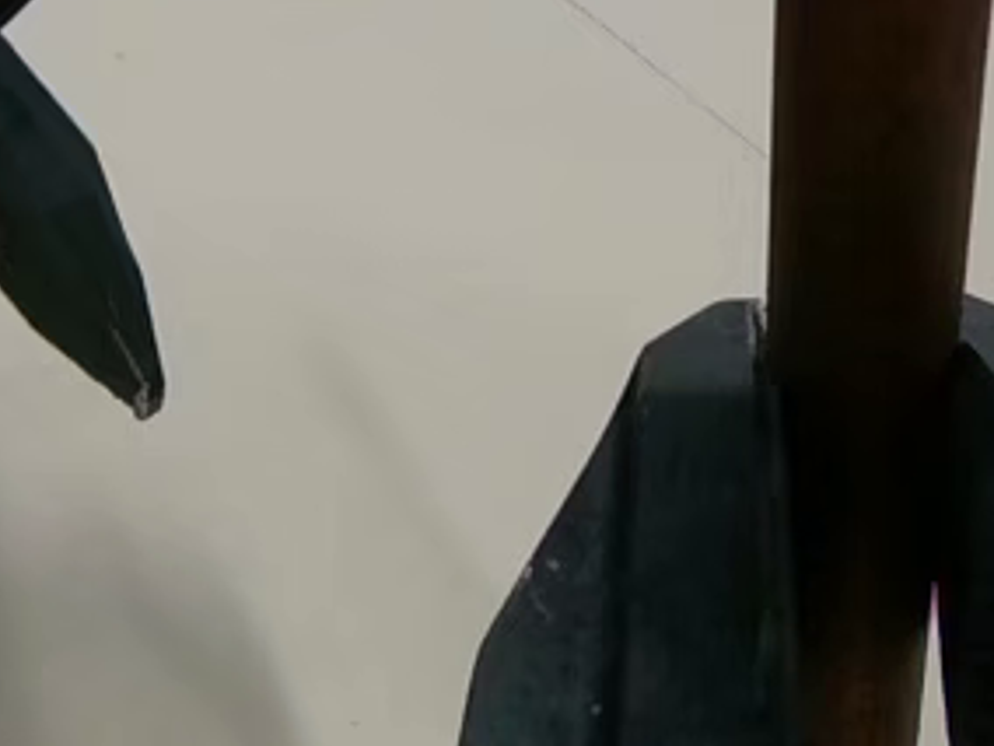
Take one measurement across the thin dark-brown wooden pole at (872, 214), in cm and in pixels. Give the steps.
Actual size ≈ 1.2 cm
Edges: (772, 209), (971, 219)
Size in the image = √((971 - 772)² + (219 - 209)²) = 199 px
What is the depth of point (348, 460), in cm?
30.1
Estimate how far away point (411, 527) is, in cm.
28.4
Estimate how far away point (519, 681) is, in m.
0.064
